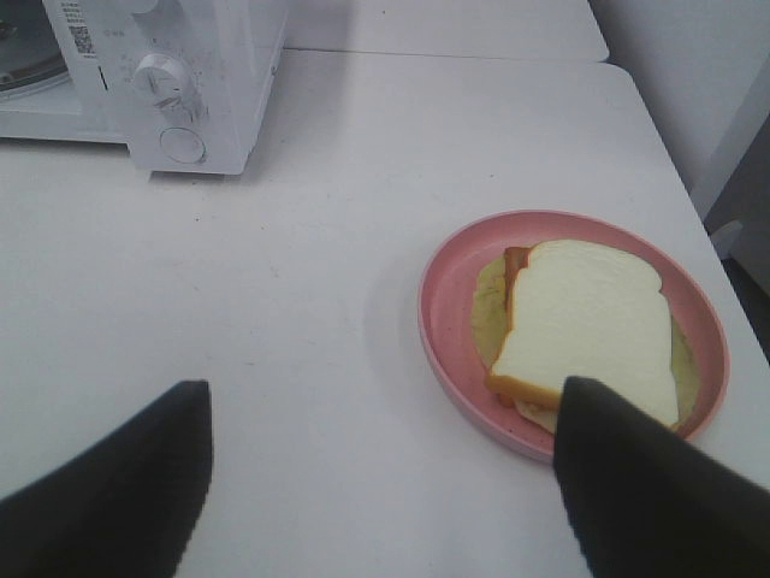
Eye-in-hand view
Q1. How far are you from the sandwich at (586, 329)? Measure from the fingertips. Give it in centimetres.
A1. roughly 29.3cm

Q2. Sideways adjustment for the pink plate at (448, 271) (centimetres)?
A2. right by 5.5cm

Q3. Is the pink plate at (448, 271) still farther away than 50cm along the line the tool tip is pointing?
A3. no

